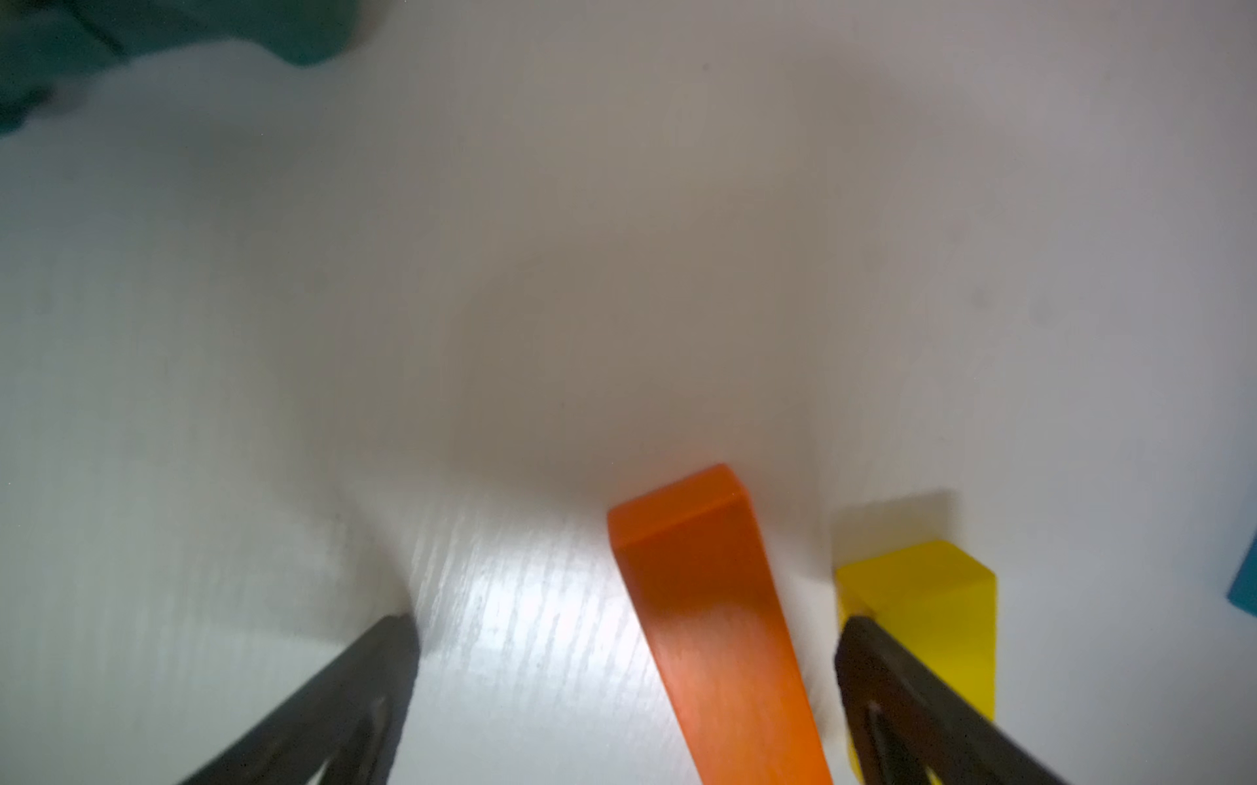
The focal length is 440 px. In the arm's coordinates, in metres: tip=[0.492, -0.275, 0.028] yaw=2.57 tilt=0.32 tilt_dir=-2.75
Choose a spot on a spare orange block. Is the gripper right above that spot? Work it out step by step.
Spare orange block: pixel (708, 611)
Going straight down, the gripper lands at: (622, 615)
Offset right in the image ≈ 0.015 m
Offset up in the image ≈ 0.011 m
Image right, in the arm's axes = (cos(yaw), sin(yaw)) = (cos(2.57), sin(2.57)) = (-0.841, 0.541)
Image up, in the arm's axes = (-sin(yaw), cos(yaw)) = (-0.541, -0.841)
Move = offset right · image right + offset up · image up = 0.015 · (-0.841, 0.541) + 0.011 · (-0.541, -0.841) = (-0.019, -0.001) m
Goal = tip + move = (0.492, -0.275) + (-0.019, -0.001) = (0.473, -0.276) m
Length of the move = √((-0.019)² + (-0.001)²) = 0.019 m
Lined up (within 0.02 m)? 0.019 < 0.02, so yes
